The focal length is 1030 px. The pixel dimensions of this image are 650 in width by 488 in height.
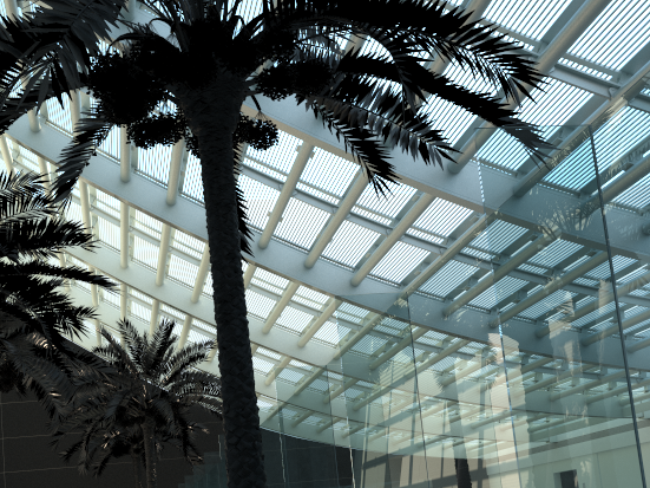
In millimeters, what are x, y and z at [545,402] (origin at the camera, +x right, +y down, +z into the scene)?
(867, 623, 4033)

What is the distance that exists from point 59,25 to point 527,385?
3.51 m

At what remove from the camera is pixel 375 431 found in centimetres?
676

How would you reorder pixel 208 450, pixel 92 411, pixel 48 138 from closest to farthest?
pixel 48 138 < pixel 92 411 < pixel 208 450

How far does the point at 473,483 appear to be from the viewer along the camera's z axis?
589cm

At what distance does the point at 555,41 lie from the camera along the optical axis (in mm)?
10867

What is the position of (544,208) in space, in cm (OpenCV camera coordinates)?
(89, -14, 427)

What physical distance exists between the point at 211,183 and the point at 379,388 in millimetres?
1991

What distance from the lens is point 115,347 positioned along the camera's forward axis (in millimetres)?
25823

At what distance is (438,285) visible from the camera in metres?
6.42

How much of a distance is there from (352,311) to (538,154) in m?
2.84

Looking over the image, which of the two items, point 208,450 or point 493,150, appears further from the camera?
point 208,450

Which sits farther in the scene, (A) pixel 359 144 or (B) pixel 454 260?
(A) pixel 359 144

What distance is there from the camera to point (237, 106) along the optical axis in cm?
781

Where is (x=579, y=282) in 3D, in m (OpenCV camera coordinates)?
(1.03, 0.16, 4.21)

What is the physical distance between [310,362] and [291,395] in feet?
52.5

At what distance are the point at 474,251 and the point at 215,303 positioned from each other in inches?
92.6

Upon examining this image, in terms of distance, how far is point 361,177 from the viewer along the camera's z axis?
1532 cm

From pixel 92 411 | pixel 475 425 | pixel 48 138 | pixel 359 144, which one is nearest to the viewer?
pixel 475 425

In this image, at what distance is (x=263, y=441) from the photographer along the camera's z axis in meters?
12.2

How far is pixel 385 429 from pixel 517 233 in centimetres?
288

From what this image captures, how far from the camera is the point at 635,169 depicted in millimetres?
4062

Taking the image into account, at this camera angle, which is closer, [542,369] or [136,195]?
[542,369]
